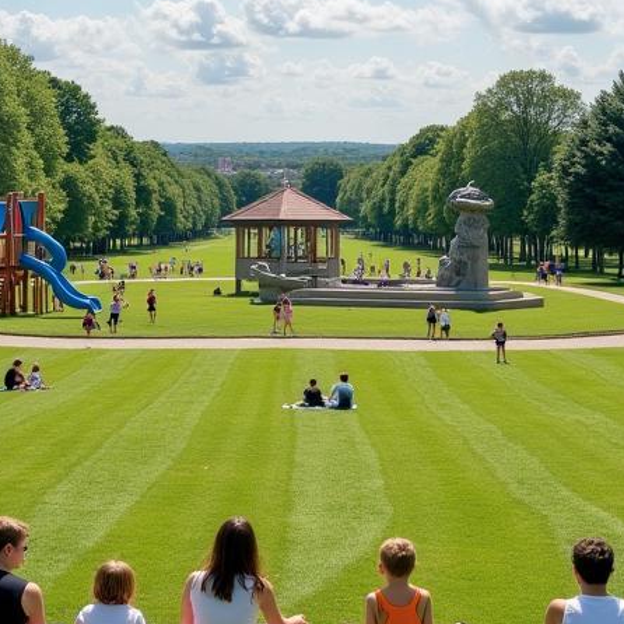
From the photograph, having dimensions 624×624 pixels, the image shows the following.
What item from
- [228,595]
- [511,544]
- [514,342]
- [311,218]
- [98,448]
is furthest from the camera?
[311,218]

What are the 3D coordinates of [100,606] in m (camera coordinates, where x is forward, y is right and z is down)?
(8.52, -1.59, 2.20)

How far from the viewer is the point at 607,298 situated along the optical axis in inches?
2340

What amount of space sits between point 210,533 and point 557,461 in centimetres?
684

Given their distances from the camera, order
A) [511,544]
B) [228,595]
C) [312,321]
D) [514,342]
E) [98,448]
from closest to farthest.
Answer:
[228,595] < [511,544] < [98,448] < [514,342] < [312,321]

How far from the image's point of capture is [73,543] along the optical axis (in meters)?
12.6

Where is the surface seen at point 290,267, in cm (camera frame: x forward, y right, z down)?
(6202, -121, -246)

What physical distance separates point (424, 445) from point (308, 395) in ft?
16.0

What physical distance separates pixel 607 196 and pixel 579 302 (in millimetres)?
24910

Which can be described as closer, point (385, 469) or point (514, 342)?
point (385, 469)

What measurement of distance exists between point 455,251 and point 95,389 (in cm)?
3128

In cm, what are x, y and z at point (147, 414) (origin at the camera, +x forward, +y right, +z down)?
(2219, -324, 201)

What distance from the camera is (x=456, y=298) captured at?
172ft

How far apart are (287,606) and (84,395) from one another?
15.4m

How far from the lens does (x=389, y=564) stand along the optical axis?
28.3ft

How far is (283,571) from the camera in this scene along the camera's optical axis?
11.7 meters

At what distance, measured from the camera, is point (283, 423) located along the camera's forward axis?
2158cm

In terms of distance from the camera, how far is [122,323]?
45411mm

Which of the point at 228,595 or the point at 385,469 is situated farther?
the point at 385,469

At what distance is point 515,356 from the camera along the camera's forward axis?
3482cm

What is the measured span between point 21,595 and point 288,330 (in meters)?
33.4

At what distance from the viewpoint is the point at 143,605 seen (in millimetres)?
10576

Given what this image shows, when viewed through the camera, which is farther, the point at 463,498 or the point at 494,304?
the point at 494,304
